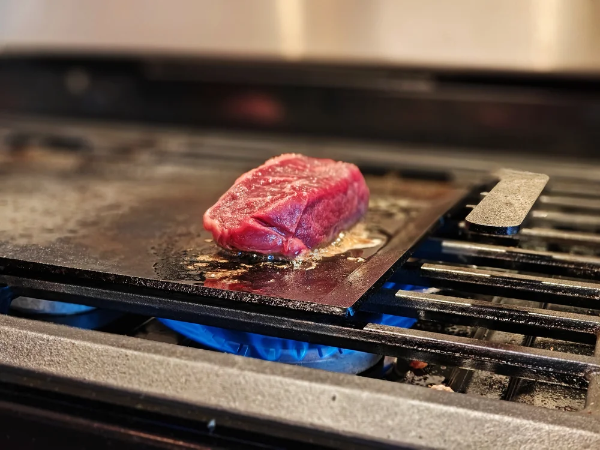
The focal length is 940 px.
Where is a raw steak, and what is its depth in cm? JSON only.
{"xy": [288, 206], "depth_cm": 48.6}
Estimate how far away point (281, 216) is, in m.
0.483
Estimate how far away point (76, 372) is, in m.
0.418
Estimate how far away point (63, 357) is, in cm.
42.0
